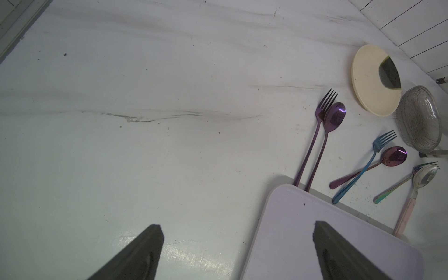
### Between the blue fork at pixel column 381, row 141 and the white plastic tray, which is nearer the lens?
white plastic tray

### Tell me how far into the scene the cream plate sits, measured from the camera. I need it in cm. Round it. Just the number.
36

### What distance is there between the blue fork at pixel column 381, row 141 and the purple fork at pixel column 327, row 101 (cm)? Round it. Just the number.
17

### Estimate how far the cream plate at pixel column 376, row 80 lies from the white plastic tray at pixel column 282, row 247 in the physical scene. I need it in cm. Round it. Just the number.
40

